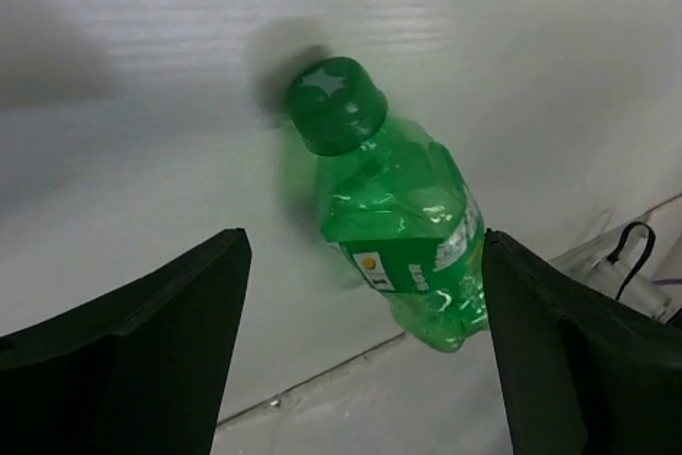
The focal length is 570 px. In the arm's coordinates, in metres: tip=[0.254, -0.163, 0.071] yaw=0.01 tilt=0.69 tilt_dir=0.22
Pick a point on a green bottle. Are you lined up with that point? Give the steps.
Green bottle: at (398, 208)
Going straight down, the gripper lands at: (230, 115)
Error right in the image ≈ 0.041 m
Error up in the image ≈ -0.040 m
Image right, in the arm's axes = (cos(yaw), sin(yaw)) = (cos(0.01), sin(0.01)) = (1.000, 0.010)
Image up, in the arm's axes = (-sin(yaw), cos(yaw)) = (-0.010, 1.000)
Move = error right × image right + error up × image up = 0.041 × (1.000, 0.010) + (-0.040) × (-0.010, 1.000) = (0.041, -0.040) m
Target = tip + move = (0.254, -0.163) + (0.041, -0.040) = (0.295, -0.203) m
Length of the move = √(0.041² + (-0.040)²) = 0.057 m
Lined up (within 0.02 m)? 0.057 ≥ 0.02, so no
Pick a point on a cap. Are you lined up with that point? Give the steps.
Cap: at (337, 107)
Going straight down, the gripper lands at: (230, 115)
Error right in the image ≈ 0.027 m
Error up in the image ≈ 0.005 m
Image right, in the arm's axes = (cos(yaw), sin(yaw)) = (cos(0.01), sin(0.01)) = (1.000, 0.010)
Image up, in the arm's axes = (-sin(yaw), cos(yaw)) = (-0.010, 1.000)
Move = error right × image right + error up × image up = 0.027 × (1.000, 0.010) + 0.005 × (-0.010, 1.000) = (0.027, 0.005) m
Target = tip + move = (0.254, -0.163) + (0.027, 0.005) = (0.281, -0.158) m
Length of the move = √(0.027² + 0.005²) = 0.027 m
Lined up (within 0.02 m)? 0.027 ≥ 0.02, so no
